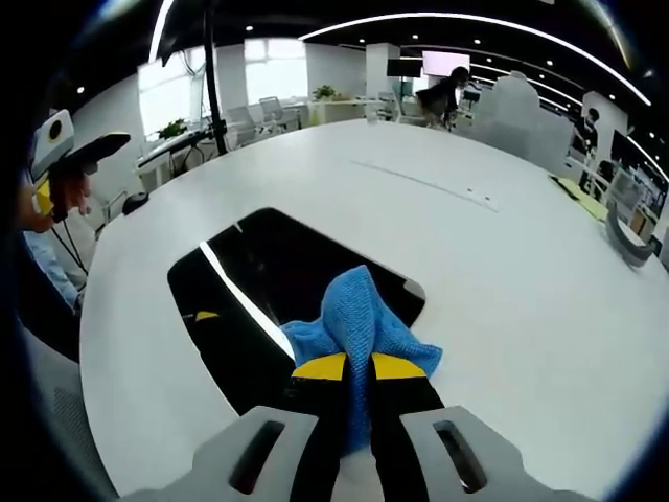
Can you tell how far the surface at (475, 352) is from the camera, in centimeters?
About 12.8 cm

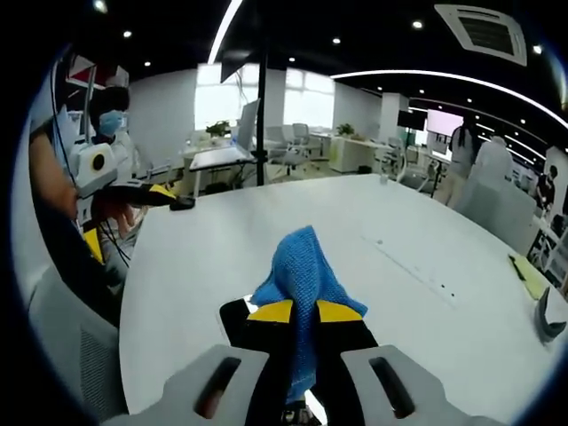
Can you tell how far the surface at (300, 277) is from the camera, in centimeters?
About 10.7 cm

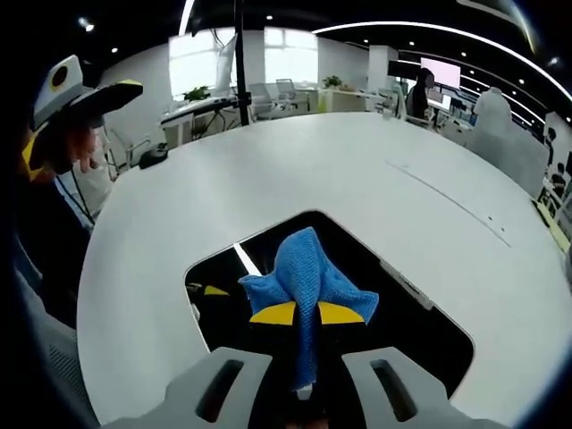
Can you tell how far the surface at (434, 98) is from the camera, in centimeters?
About 171.9 cm

